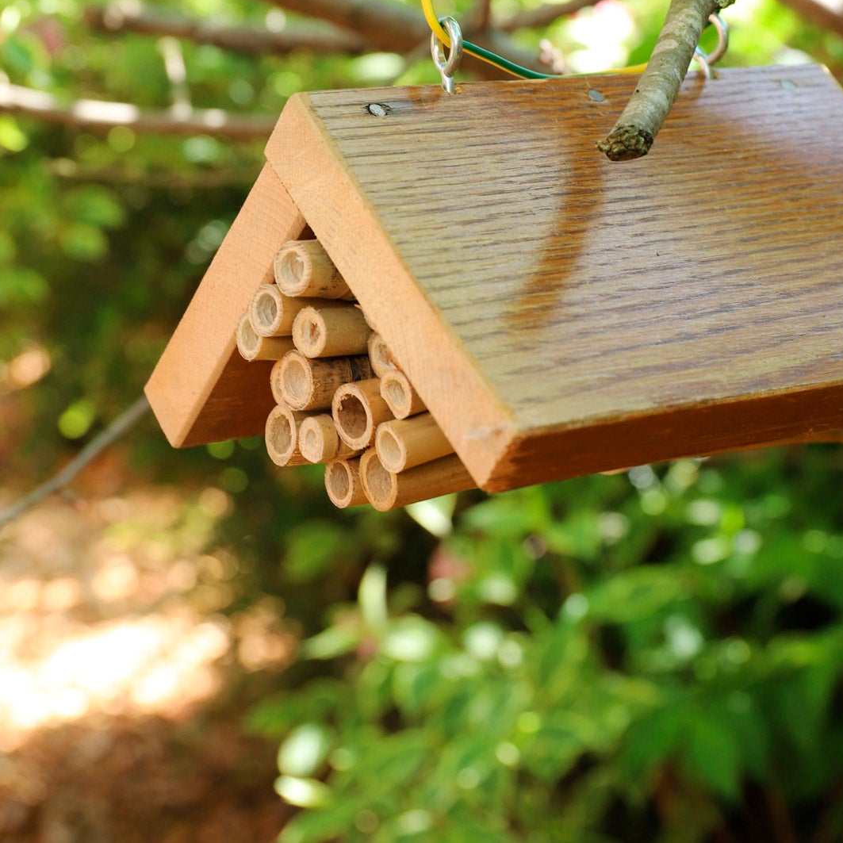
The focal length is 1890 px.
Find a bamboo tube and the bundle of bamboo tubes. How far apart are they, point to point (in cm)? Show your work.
Bamboo tube: pixel (411, 480), depth ≈ 43.3 cm
Bundle of bamboo tubes: pixel (342, 390), depth ≈ 43.9 cm
Gap across the image ≈ 2.6 cm
Depth gap = 43.9 − 43.3 = 0.6 cm
Straight-line distance = √(gap across the image² + depth gap²) = √(2.6² + 0.6²) = 2.7 cm
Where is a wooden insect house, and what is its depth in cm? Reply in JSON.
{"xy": [575, 288], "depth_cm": 40.8}
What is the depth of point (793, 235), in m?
0.45
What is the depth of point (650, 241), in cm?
42.9
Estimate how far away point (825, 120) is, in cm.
50.1
